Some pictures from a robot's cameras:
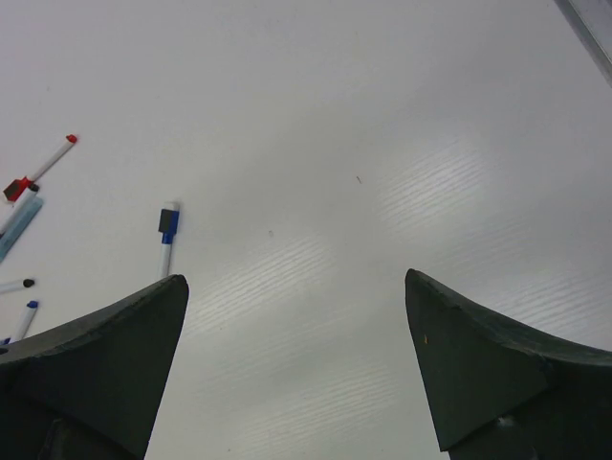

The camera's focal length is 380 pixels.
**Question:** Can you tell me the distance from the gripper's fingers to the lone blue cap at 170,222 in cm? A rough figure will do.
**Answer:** approximately 25 centimeters

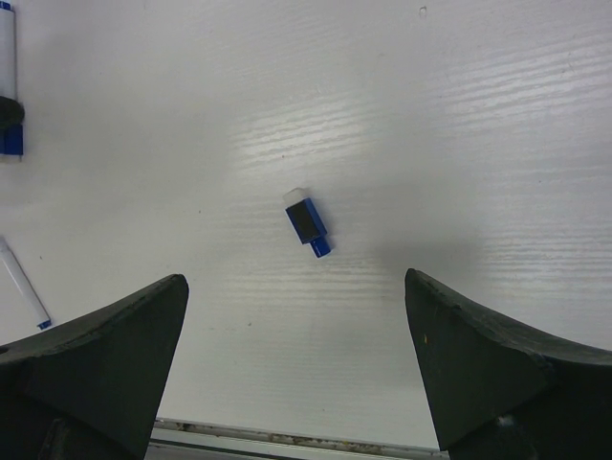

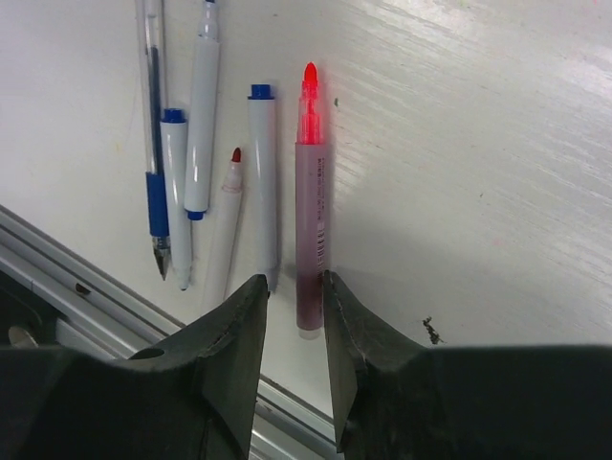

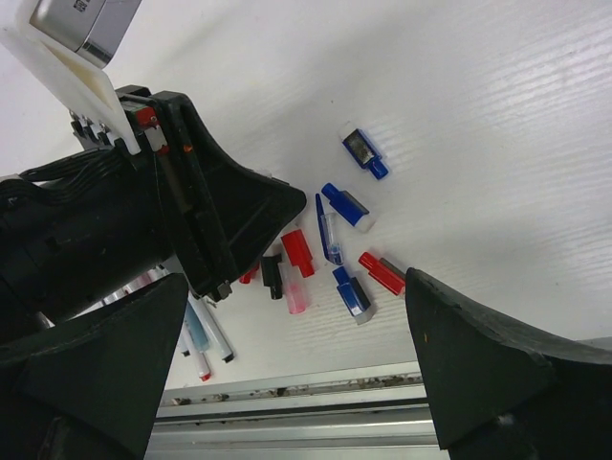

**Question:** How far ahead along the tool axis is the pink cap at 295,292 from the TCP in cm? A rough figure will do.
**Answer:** approximately 6 centimeters

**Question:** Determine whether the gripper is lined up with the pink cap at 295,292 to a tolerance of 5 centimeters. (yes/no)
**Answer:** no

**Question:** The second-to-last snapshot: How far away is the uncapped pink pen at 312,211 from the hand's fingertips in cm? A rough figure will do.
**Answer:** approximately 3 centimeters

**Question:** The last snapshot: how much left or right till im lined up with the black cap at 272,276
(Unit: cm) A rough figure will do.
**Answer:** 2 centimeters to the left

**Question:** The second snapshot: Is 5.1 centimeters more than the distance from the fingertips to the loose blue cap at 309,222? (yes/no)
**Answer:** no

